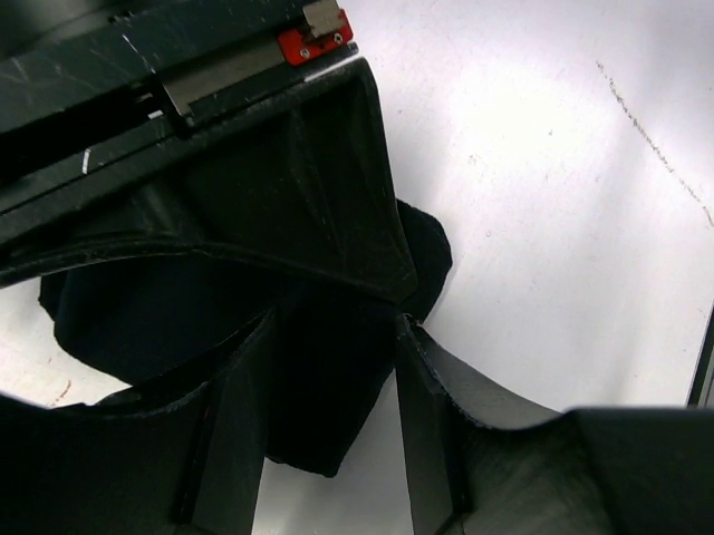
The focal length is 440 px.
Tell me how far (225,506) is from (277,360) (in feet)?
0.190

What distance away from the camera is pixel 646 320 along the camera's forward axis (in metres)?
0.182

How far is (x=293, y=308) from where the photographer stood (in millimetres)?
166

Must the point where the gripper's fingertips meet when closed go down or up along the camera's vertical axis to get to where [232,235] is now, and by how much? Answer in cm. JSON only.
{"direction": "up", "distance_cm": 2.7}

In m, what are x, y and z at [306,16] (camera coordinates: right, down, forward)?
(-0.011, -0.057, 0.097)

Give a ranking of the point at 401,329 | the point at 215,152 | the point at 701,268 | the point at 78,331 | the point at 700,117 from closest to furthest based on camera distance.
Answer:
the point at 215,152, the point at 401,329, the point at 78,331, the point at 701,268, the point at 700,117

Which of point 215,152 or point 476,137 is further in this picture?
point 476,137

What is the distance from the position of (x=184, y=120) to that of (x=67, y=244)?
0.120ft

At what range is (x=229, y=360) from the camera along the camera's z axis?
0.323 ft

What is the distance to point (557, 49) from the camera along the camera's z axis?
0.758 ft

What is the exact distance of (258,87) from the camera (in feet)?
0.325

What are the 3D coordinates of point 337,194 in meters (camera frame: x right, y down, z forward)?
(-0.005, -0.022, 0.127)

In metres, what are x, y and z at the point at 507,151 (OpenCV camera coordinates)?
(0.073, -0.057, 0.208)

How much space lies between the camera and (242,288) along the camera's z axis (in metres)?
0.174

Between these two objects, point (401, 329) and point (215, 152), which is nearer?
point (215, 152)

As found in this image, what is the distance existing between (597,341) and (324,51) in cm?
15.4

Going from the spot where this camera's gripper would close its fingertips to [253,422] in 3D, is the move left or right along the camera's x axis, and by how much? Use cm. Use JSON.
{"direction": "left", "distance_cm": 2.0}

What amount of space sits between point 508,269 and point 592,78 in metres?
0.121

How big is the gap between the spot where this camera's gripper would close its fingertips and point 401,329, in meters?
0.025

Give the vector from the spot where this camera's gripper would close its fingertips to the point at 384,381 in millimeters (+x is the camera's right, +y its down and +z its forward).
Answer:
(17, 25, 18)

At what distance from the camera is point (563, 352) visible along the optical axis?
0.577 ft

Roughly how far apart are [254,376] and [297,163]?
0.056 metres

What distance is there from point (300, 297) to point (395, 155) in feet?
0.277

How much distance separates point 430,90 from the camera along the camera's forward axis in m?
0.219

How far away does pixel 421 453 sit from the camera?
0.289ft

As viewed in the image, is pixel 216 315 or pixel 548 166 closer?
pixel 216 315

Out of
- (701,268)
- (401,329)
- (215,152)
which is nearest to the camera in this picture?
(215,152)
